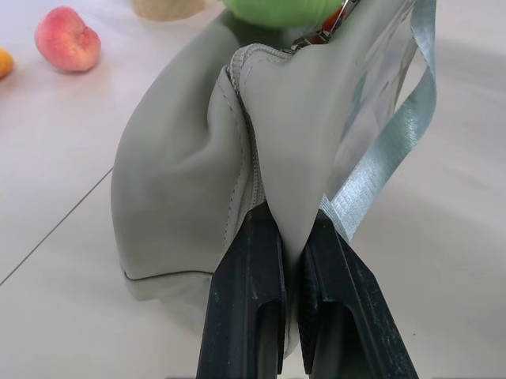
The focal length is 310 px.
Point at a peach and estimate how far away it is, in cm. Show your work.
Location: (66, 48)
Edges: (48, 62), (86, 25)
Span in the image = sqrt((86 - 48)^2 + (62 - 25)^2) = 53 px
Real span: about 5.6 cm
Distance = focal length * real span / span in the image = 310 * 5.6 / 53 = 32.8 cm
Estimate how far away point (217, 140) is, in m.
0.095
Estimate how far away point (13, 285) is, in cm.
20.8
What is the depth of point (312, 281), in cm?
6.3
